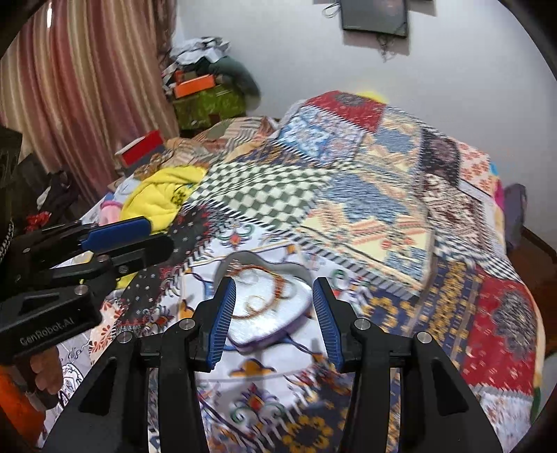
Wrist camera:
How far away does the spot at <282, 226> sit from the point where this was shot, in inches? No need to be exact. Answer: The spot at <282, 226> sits about 11 in away.
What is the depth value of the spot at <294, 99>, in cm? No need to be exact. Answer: Estimated at 138 cm.
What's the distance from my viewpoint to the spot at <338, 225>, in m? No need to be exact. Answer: Maybe 0.25 m.
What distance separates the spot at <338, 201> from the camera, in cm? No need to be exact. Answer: 28 cm or so.
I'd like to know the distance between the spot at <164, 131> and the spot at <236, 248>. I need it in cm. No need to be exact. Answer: I'd say 176 cm.
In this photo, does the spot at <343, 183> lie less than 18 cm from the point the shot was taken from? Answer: Nope
